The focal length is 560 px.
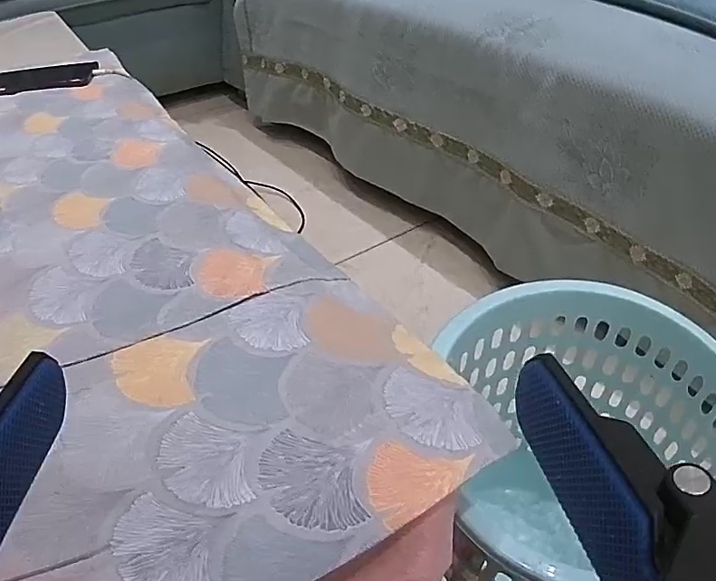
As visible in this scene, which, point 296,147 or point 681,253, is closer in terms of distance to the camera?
point 681,253

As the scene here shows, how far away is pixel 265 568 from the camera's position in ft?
0.628

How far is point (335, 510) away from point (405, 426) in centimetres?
5.3

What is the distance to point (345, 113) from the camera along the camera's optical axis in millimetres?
1107

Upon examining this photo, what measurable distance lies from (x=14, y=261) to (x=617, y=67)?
749 mm

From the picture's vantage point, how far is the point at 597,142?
0.701 metres

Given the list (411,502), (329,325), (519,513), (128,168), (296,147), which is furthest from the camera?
(296,147)

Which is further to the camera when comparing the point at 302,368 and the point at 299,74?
the point at 299,74

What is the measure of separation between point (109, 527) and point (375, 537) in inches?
4.13

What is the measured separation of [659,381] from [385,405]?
1.004 feet

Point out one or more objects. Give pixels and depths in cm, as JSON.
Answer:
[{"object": "basket", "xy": [660, 347], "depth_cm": 42.4}]

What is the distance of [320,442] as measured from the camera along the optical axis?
23.9 centimetres

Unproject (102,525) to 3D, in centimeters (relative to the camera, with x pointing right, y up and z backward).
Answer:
(-9.9, -9.9, -19.5)

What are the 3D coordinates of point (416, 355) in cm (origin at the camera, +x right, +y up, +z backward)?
(3.1, -3.4, -29.1)

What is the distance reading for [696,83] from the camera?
2.054 ft

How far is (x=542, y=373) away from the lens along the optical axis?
0.350ft

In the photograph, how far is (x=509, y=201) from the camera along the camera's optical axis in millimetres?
868

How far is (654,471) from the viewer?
78mm
